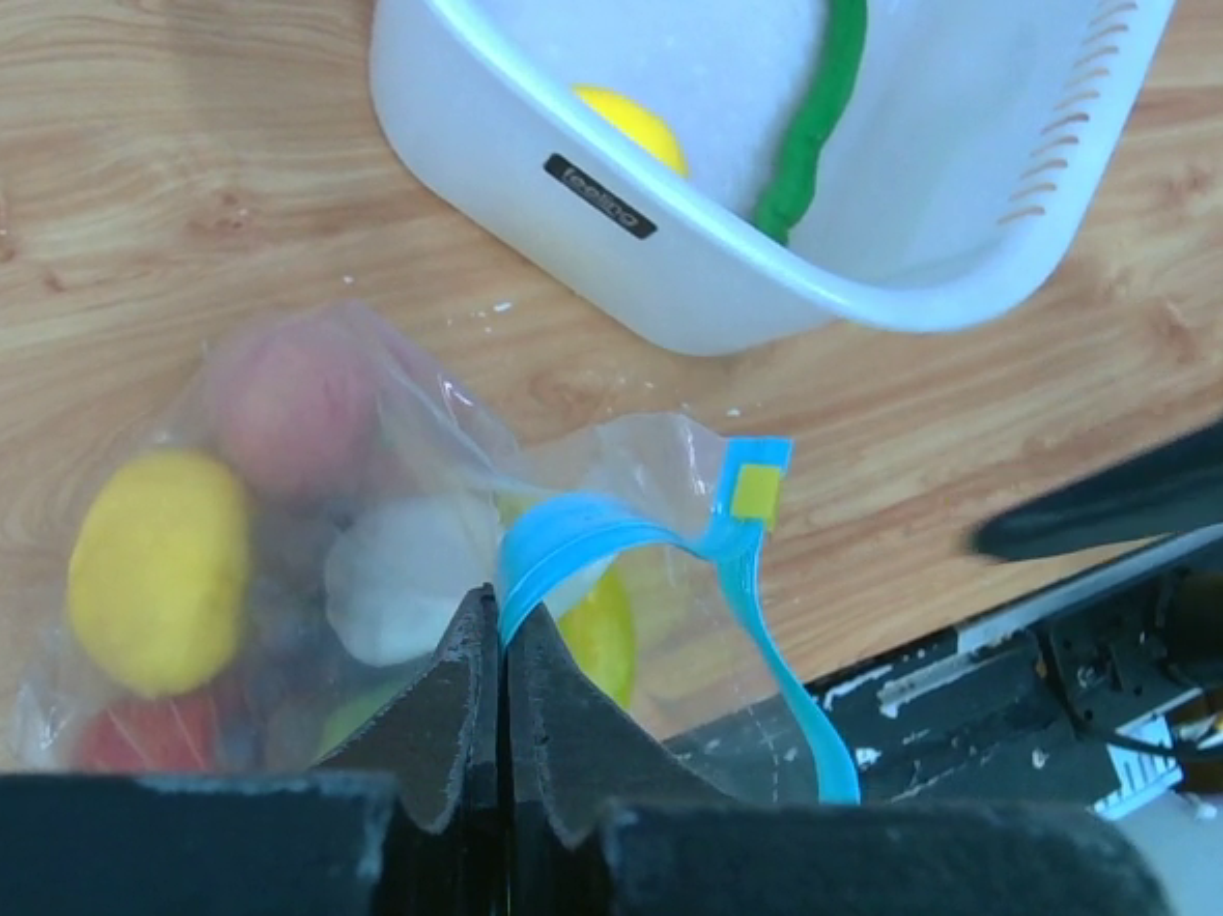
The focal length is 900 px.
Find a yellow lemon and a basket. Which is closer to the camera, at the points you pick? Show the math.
Yellow lemon: at (164, 548), depth ≈ 30.7 cm
Basket: at (971, 146), depth ≈ 38.6 cm
Comparison: 30.7 < 38.6
Answer: yellow lemon
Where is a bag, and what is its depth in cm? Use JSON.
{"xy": [330, 496], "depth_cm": 34.7}
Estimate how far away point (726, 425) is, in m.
0.44
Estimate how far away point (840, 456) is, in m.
0.46
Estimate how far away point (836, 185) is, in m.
0.45
